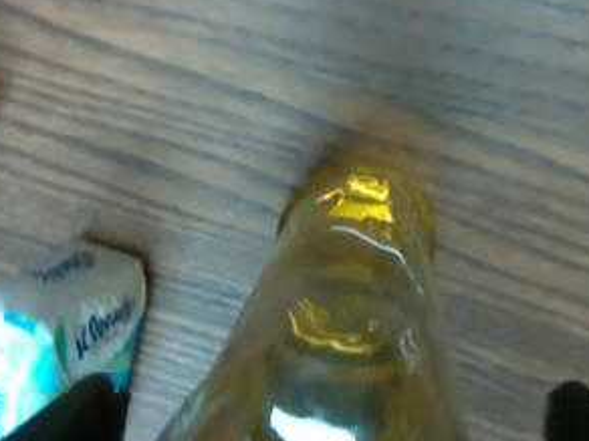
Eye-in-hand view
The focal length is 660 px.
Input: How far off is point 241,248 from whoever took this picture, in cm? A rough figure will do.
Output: Roughly 21 centimetres
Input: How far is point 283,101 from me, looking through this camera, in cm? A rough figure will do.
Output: Roughly 19 centimetres
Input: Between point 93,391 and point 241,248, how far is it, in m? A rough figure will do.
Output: Roughly 0.12 metres
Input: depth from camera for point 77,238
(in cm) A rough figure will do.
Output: Roughly 21 centimetres
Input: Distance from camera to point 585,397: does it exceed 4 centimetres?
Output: Yes
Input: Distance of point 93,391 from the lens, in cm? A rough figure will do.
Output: Roughly 9 centimetres
